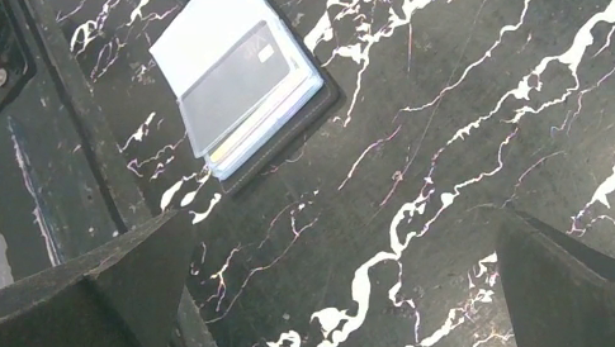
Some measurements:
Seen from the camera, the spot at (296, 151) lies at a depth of 35 cm.
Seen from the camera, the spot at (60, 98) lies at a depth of 51 cm.
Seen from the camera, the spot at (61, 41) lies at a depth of 52 cm.
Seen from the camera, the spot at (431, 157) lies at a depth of 30 cm.
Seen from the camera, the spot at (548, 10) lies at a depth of 28 cm.
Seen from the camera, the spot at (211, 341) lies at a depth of 36 cm.
